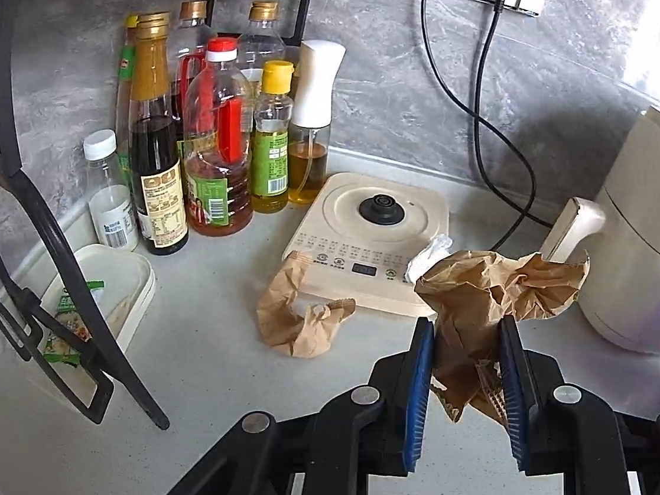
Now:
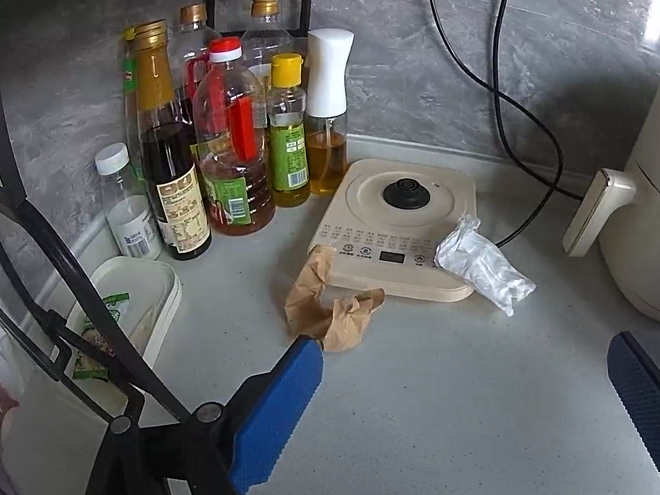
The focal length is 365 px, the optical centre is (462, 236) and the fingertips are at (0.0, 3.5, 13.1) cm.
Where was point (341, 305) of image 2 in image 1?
[313, 311]
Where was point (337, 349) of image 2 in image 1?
[306, 355]
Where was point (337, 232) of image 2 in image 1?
[312, 241]
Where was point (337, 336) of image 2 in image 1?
[307, 342]
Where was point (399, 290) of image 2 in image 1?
[369, 302]
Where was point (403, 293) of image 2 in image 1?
[373, 305]
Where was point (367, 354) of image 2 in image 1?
[335, 362]
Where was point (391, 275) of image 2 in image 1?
[362, 287]
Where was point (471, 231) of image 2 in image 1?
[442, 250]
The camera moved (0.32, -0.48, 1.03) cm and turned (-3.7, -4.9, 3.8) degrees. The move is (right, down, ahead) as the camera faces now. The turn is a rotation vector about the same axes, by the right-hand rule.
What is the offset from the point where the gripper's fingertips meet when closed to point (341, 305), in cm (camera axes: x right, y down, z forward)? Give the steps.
In image 1: (313, 311)
Lens distortion: too large to triangulate
Depth by eye ≈ 27.3 cm
Right of the camera ≈ -9.6 cm
Down from the camera ≈ 5.4 cm
Offset = (right, down, depth) - fingertips = (-9.6, 5.4, 27.3) - (0.0, 3.5, 13.1) = (-9.6, 1.9, 14.2) cm
Would the fingertips close on that exact spot? no
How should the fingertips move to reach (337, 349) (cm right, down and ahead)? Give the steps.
In image 1: (306, 355)
Lens distortion: too large to triangulate
Depth by eye ≈ 27.5 cm
Right of the camera ≈ -10.2 cm
Down from the camera ≈ 9.2 cm
Offset = (right, down, depth) - fingertips = (-10.2, 9.2, 27.5) - (0.0, 3.5, 13.1) = (-10.2, 5.7, 14.4) cm
Would the fingertips close on that exact spot? no
